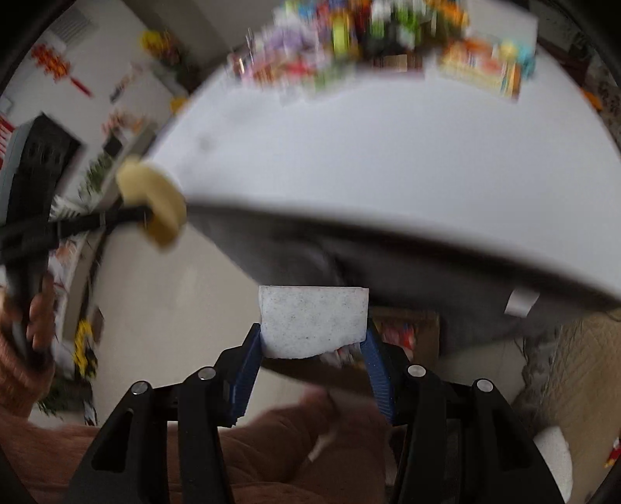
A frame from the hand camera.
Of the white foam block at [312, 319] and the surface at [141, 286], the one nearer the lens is the white foam block at [312, 319].
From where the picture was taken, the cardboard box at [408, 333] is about 71.5 centimeters away.
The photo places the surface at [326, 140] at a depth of 19.3 centimeters.
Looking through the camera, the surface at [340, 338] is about 10.6 centimeters away.
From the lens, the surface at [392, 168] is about 16.4 centimeters away.
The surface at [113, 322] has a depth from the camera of 137.0 centimeters.
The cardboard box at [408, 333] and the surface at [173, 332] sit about 115.3 centimeters from each other.
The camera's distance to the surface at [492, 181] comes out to 13.5 centimeters.
